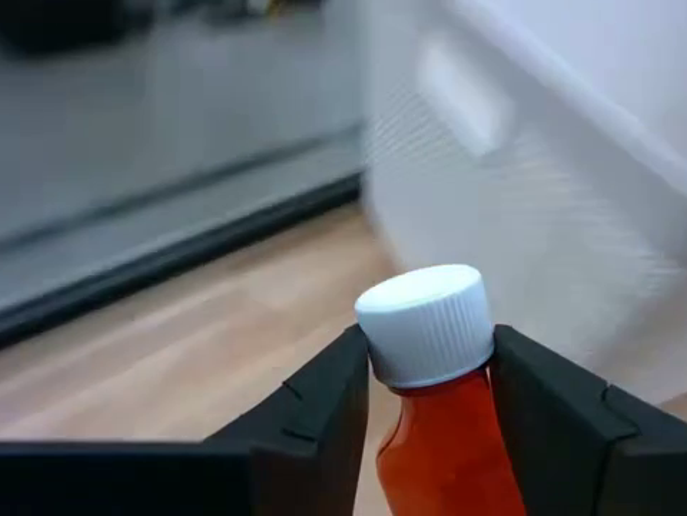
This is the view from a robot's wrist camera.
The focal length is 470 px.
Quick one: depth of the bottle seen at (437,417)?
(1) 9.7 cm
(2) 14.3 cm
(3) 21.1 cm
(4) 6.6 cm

(1) 9.7 cm

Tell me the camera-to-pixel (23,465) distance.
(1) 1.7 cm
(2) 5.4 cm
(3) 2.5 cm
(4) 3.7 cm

(4) 3.7 cm

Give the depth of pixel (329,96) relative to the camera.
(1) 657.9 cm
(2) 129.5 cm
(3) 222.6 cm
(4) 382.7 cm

(3) 222.6 cm

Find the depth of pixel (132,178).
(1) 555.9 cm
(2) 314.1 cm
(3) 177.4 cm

(3) 177.4 cm

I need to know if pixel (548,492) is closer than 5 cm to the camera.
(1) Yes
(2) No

(2) No

